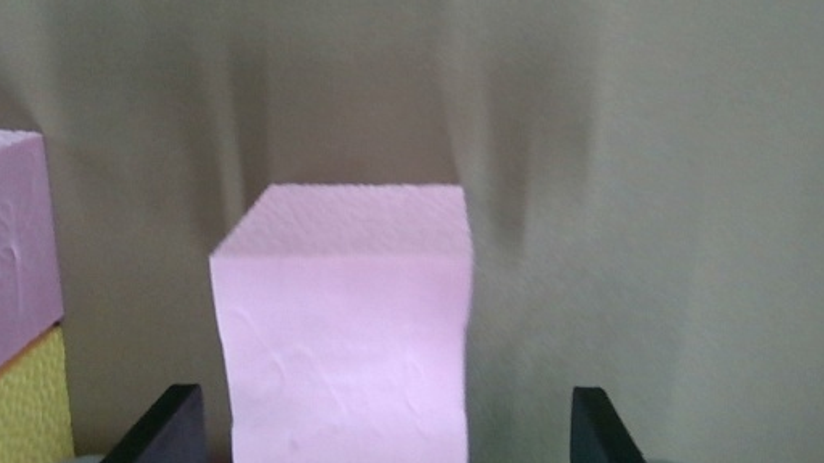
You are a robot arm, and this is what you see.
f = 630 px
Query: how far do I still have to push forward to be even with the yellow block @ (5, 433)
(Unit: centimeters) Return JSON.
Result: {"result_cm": 2.0}
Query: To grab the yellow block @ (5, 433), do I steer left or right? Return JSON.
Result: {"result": "left"}
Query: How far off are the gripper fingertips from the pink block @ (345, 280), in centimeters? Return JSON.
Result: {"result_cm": 4.9}
